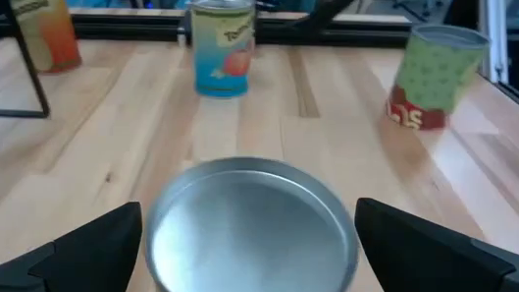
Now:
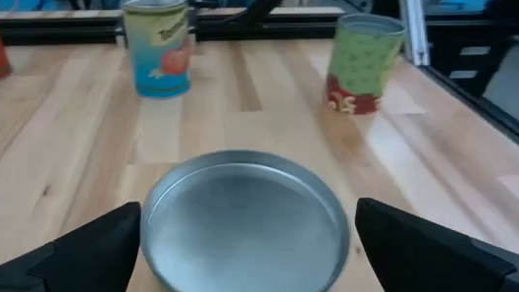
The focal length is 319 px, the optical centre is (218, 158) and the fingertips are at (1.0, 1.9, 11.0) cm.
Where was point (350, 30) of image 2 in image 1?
[425, 41]
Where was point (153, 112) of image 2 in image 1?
[211, 111]
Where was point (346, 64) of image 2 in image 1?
[416, 76]
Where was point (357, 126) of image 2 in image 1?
[422, 142]
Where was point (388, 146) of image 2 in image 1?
[455, 165]
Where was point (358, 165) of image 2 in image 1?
[421, 183]
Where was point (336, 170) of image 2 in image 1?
[396, 187]
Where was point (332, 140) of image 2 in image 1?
[393, 154]
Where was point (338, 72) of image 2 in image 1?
[406, 84]
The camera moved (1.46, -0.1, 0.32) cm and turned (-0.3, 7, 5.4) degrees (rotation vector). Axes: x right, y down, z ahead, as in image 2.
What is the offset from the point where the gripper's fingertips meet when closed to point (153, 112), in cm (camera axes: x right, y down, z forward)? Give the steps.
Same point in image 1: (211, 111)
Lens distortion: small
Without the rotation = (211, 111) rotated by (0.3, -7, -5.4) degrees = (167, 111)
Parallax in x = 167 - 153 = 14 px
Pixels from centre = 167 - 218 = -51 px
Depth = (focal length · move right - pixels from centre · move ahead) / parallax = (319 · 1.46 - (-51) · 0.32) / 14 = (465.74 - (-16.32)) / 14 = 482.06 / 14 = 34.4 cm
Right of the camera = (x - centre x) · depth / focal length = (153 - 218) · 34.4 / 319 = -7.0 cm
Down from the camera = (y - centre y) · depth / focal length = (112 - 158) · 34.4 / 319 = -5.0 cm
From the fingertips = (right, down, depth) - fingertips = (-7.0, -5.0, 34.4) - (1.0, 1.9, 11.0) = (-8.0, -6.9, 23.4) cm
If I closed now, would that point be between the fingertips? no
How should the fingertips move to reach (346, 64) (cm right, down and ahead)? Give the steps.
Same point in image 1: (416, 76)
Lens distortion: small, but the parallax is too slight for a reliable depth
Depth by eye ≈ 31.8 cm
Right of the camera ≈ 12.9 cm
Down from the camera ≈ -9.5 cm
From the fingertips = (right, down, depth) - fingertips = (12.9, -9.5, 31.8) - (1.0, 1.9, 11.0) = (11.9, -11.4, 20.8) cm
If I closed now, would that point be between the fingertips? no
